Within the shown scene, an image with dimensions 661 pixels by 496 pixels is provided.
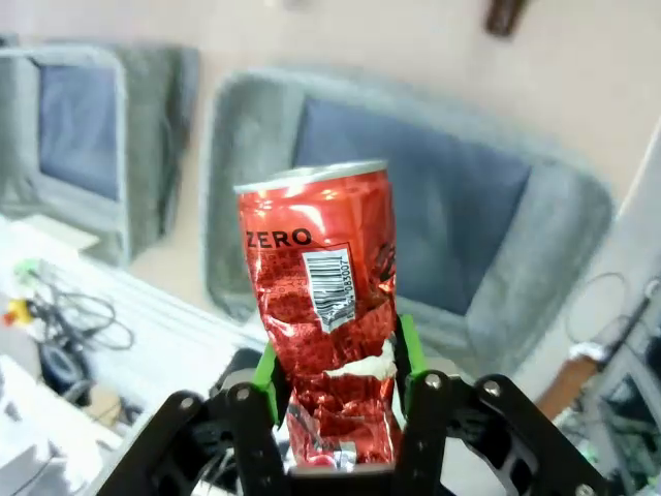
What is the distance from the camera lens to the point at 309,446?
12.6 cm

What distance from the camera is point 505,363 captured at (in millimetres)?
299

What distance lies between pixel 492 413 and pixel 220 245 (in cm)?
28.4

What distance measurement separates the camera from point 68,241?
0.358 m

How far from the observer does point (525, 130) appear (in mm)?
284

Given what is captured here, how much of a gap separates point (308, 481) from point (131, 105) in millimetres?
285

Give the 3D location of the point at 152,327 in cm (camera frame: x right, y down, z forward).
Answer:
(-34.9, 14.1, 67.5)

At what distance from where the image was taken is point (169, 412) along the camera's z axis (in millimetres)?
95

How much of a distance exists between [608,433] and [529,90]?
1.430 meters

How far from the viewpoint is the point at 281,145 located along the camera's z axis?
1.043ft

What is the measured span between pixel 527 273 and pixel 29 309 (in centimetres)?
106.0

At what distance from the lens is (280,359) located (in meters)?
0.122

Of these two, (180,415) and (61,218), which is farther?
(61,218)

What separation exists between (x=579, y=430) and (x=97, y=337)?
1.927 m

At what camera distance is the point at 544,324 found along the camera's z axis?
254 mm

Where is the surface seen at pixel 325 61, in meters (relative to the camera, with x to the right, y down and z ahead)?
(-0.004, -0.169, 0.299)

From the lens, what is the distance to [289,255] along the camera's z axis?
10.8cm

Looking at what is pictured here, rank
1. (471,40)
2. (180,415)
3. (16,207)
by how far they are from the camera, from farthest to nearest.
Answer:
(16,207) → (471,40) → (180,415)

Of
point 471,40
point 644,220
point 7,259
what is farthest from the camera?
point 644,220

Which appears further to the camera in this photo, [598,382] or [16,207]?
[598,382]

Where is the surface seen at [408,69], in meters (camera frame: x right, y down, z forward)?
(0.066, -0.157, 0.289)

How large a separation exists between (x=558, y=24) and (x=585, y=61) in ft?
0.132

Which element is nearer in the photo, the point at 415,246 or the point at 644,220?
the point at 415,246
